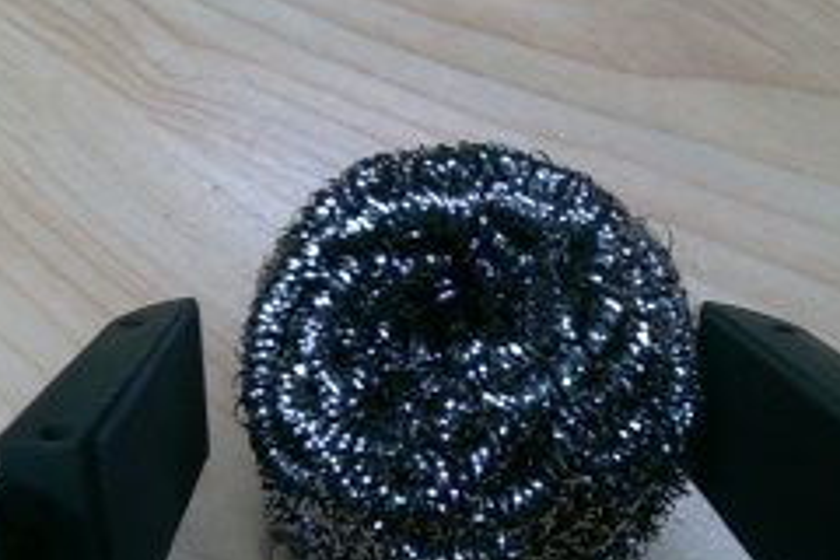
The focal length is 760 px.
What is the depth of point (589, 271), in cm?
8.0
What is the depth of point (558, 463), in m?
0.075
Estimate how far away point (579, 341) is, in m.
0.078
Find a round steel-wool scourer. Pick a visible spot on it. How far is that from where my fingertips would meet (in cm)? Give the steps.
Where the fingertips would meet: at (443, 383), depth ≈ 11.2 cm
Round steel-wool scourer: at (470, 383), depth ≈ 7.7 cm
Ahead = object depth − fingertip depth = 7.7 − 11.2 = -3.5 cm
Right of the fingertips ≈ 0.0 cm
Down from the fingertips ≈ -0.3 cm
Distance = √(ahead² + right² + down²) = √((-3.5)² + 0.0² + (-0.3)²) = 3.5 cm
